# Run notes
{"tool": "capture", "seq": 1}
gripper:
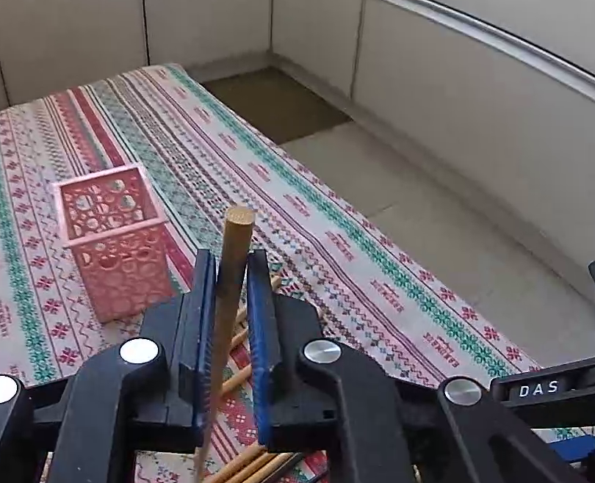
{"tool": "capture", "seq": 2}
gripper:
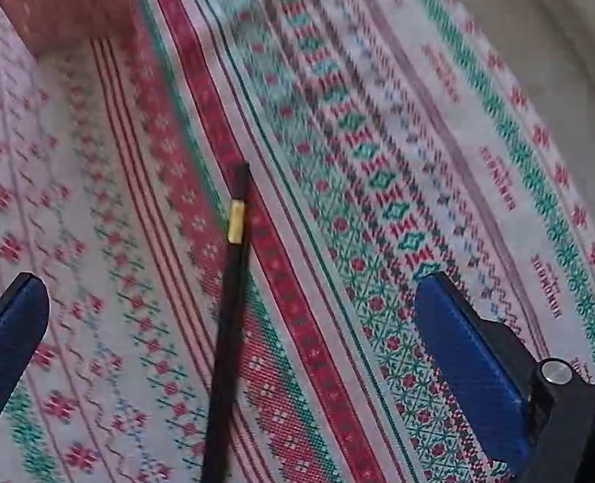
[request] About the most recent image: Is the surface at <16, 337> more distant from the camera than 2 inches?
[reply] yes
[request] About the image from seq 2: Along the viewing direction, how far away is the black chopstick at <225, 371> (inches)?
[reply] 8.0 inches
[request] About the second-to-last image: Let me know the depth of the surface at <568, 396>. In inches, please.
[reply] 7.0 inches
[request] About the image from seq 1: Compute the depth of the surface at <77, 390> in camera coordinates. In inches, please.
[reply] 2.5 inches
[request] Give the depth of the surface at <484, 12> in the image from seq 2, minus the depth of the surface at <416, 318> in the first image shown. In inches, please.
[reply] 10.9 inches
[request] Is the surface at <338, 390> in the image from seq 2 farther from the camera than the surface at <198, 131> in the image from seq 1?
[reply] no
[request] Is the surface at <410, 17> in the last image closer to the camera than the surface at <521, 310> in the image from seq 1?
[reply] yes
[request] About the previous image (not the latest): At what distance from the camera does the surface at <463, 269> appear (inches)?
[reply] 34.1 inches
